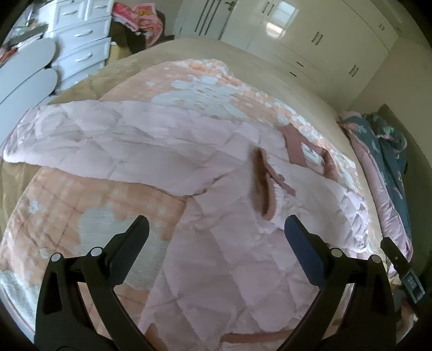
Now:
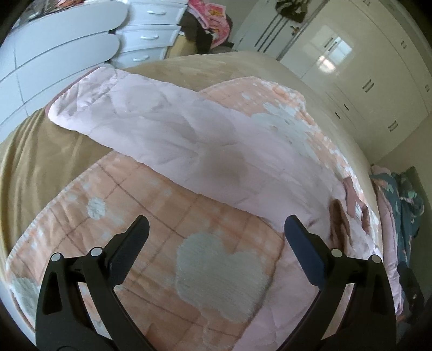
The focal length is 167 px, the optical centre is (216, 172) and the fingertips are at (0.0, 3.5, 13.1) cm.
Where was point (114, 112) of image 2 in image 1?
[36, 139]
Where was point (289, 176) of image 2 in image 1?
[177, 140]
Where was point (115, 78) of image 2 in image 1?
[39, 114]
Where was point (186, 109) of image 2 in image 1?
[80, 117]
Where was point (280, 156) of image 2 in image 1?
[167, 124]
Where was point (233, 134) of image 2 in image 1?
[116, 121]
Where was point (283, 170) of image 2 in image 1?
[170, 136]
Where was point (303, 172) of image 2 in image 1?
[202, 131]
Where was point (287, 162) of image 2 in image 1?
[177, 127]
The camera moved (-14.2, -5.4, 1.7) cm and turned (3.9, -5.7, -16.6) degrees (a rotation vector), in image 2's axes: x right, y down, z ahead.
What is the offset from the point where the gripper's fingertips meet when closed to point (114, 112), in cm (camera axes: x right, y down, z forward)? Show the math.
In image 1: (36, 139)
Lens distortion: too large to triangulate
Depth: about 16.8 cm
Right of the camera: about -12.4 cm
Down from the camera: about -7.4 cm
Offset = (right, down, depth) - fingertips = (-12.4, -7.4, 16.8) - (0.0, 3.5, 13.1) = (-12.4, -10.9, 3.7) cm
Between the fingers? no
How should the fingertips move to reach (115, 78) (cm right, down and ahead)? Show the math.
In image 1: (39, 114)
Lens distortion: too large to triangulate
Depth: about 20.8 cm
Right of the camera: about -16.7 cm
Down from the camera: about -15.6 cm
Offset = (right, down, depth) - fingertips = (-16.7, -15.6, 20.8) - (0.0, 3.5, 13.1) = (-16.7, -19.1, 7.7) cm
Between the fingers? no
